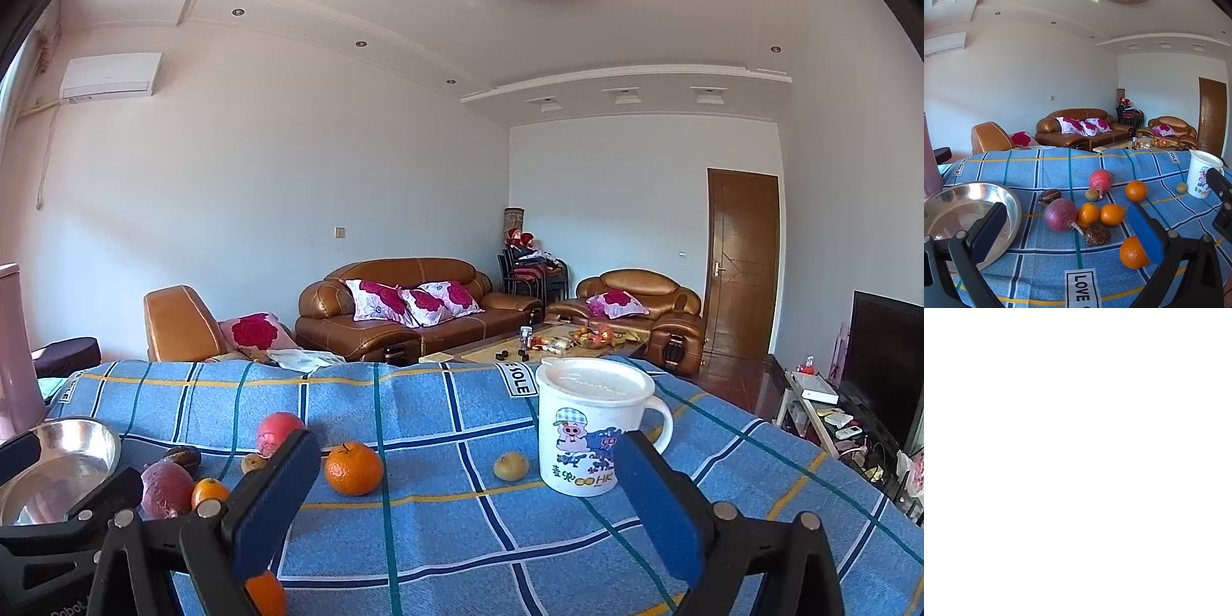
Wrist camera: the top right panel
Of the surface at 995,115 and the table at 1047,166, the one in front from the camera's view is the table at 1047,166.
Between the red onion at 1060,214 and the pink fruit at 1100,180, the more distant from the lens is the pink fruit.
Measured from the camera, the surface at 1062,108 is 298.2 cm away.
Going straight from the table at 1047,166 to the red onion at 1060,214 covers 16.9 cm.
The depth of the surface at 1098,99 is 369.2 cm.
